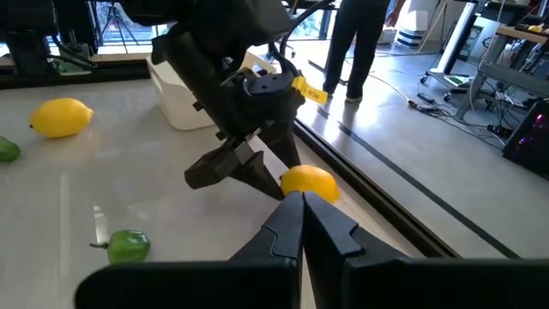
width (the yellow fruit at x=62, y=117) - 2 inches
